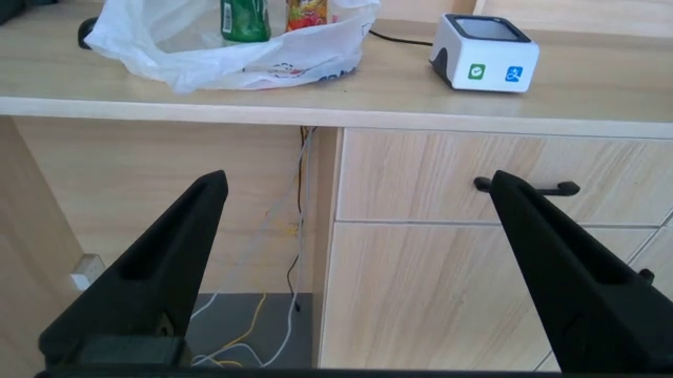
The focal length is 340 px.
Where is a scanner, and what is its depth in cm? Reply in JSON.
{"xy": [486, 53], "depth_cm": 38.6}
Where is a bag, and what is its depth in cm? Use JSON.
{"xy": [210, 63], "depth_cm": 30.1}
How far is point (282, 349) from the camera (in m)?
1.126
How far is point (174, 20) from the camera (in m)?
0.465
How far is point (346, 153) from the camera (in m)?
0.382
